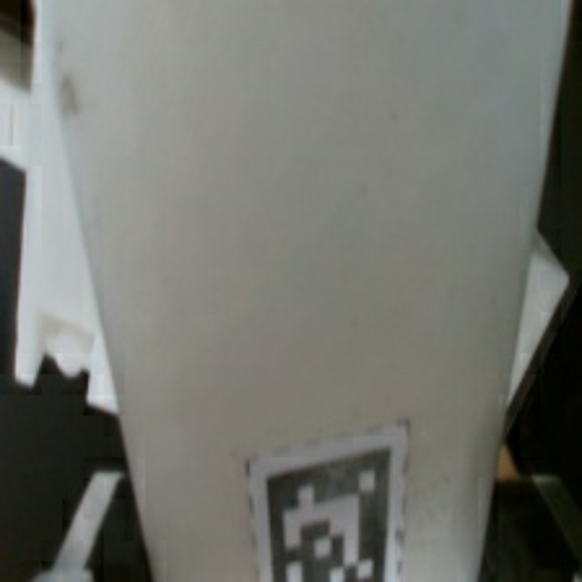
How far from the camera would you say the point at [45, 432] is? Round it.
The camera is 27 cm from the point at [45, 432].

Quick one: depth of the point at [14, 404]? Round it.
I'd estimate 26 cm.

Which lies at the greater depth: the point at [105, 383] or the point at [68, 406]?
The point at [68, 406] is farther.

For this photo, is the point at [63, 201] or the point at [557, 250] closer to the camera?
The point at [63, 201] is nearer the lens.

Between the point at [557, 250] and the point at [68, 406], what's the distance? Round it.
Roughly 32 cm in a straight line.

How far is the point at [42, 180] from where the picture was taken? Round it.
About 9 cm.

